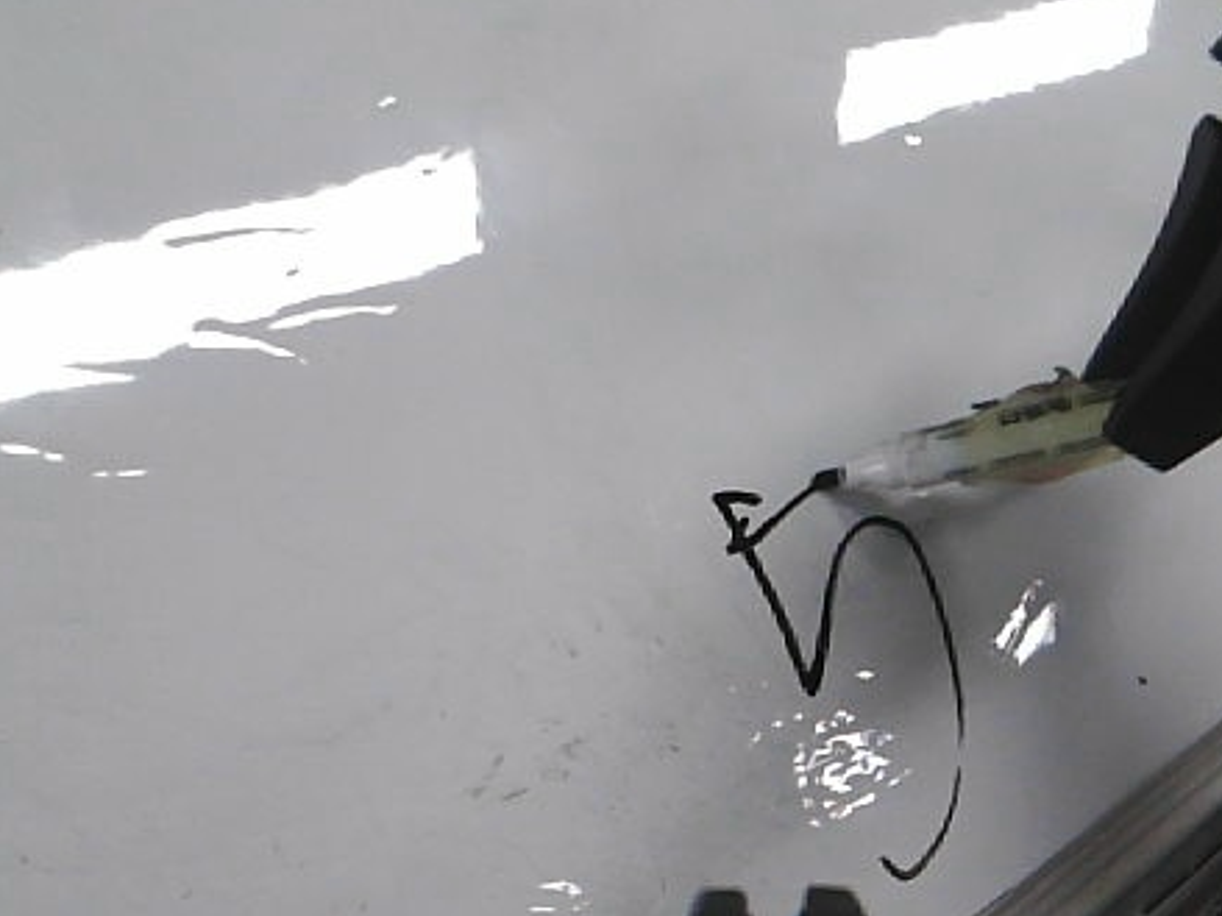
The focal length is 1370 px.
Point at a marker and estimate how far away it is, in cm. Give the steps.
Pixel: (1039, 432)
Edges: (860, 489), (1111, 406)
Span in the image = √((1111 - 860)² + (489 - 406)²) = 264 px
Real span ≈ 7.0 cm
Distance = focal length · real span / span in the image = 1370 · 7.0 / 264 = 36.3 cm
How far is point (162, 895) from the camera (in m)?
0.256
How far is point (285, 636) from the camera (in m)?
0.281
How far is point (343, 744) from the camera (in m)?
0.280
